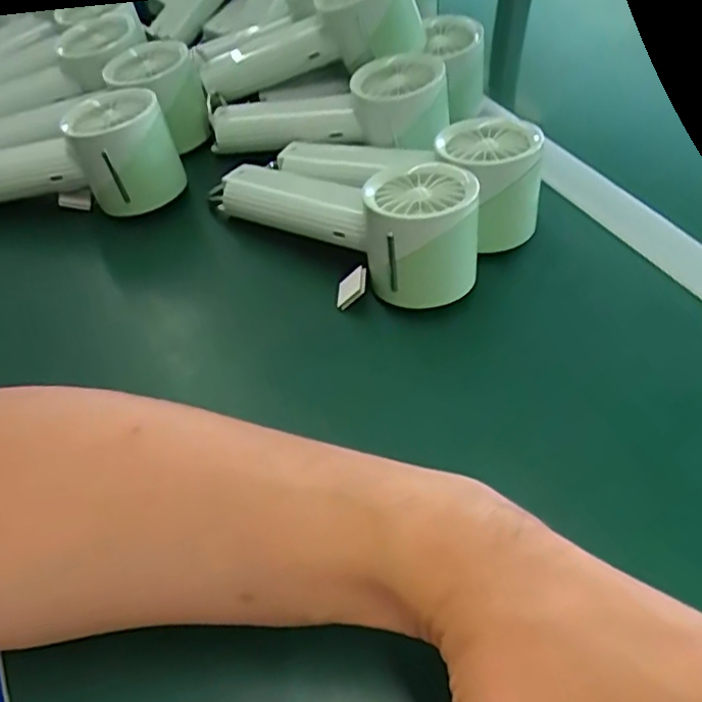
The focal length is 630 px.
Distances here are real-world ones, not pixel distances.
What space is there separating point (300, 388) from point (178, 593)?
17.6 cm

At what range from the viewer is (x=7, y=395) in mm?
241

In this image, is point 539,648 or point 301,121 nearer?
point 539,648

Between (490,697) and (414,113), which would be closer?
(490,697)

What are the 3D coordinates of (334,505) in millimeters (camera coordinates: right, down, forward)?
(-5, 50, 202)

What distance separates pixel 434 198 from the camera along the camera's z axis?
0.343m

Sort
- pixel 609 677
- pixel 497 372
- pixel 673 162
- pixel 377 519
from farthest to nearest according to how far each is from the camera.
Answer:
pixel 673 162 > pixel 497 372 > pixel 377 519 > pixel 609 677

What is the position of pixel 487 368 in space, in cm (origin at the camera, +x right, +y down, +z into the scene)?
(8.0, 1.1, 37.1)

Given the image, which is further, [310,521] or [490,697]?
[310,521]

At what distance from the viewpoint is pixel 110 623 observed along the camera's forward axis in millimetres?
232

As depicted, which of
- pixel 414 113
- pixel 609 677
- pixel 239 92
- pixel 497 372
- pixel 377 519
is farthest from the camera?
pixel 239 92

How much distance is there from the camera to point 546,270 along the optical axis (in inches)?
14.87

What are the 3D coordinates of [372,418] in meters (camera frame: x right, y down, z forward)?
(0.013, 0.041, 0.378)

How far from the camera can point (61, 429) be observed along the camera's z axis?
225 mm

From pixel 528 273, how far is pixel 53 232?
0.317 metres

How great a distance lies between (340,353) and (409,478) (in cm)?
16.2

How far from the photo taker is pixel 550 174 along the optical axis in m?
0.379

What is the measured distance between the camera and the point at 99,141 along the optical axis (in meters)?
0.385

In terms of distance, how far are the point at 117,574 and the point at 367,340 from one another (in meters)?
0.204

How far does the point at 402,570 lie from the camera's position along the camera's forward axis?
191mm

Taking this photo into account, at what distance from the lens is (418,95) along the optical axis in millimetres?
400

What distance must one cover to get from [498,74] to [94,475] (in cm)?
107.0

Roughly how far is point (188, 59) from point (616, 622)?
434 mm
